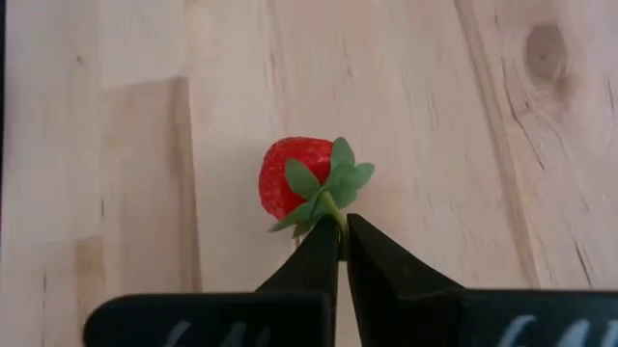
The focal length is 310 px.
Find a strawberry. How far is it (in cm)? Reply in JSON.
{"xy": [312, 176], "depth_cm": 11.4}
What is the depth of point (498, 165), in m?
0.122
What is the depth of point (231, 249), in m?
0.128
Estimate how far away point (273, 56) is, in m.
0.136
